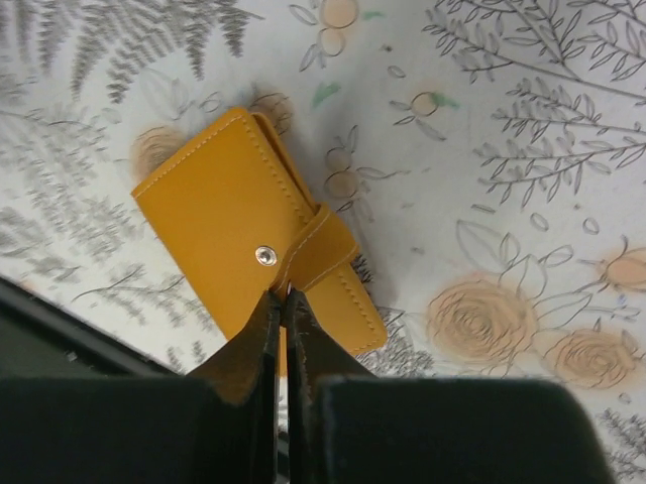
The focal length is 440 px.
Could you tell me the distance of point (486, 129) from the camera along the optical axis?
151mm

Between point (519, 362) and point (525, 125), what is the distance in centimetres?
9.2

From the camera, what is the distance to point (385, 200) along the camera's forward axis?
169 mm

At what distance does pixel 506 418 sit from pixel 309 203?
13.5 cm

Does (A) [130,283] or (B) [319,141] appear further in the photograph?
(A) [130,283]

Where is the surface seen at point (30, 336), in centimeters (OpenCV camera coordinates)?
(-19.0, 6.1, 26.6)

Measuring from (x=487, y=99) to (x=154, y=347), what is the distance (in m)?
0.203

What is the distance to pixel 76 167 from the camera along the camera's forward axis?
205mm

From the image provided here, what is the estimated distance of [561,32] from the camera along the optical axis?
135mm

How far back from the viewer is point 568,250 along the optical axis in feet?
0.519

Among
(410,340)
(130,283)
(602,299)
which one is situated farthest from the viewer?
(130,283)

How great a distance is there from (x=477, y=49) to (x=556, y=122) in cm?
3.4

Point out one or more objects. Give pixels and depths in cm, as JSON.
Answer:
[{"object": "holder", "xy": [228, 217], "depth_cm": 16.8}]

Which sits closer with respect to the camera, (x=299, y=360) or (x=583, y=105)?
(x=299, y=360)

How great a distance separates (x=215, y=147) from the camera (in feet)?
0.521

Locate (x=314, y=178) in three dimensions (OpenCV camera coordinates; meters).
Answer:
(-0.004, -0.025, 0.174)

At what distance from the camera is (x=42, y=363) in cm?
27.3

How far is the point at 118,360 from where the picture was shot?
25.3 cm
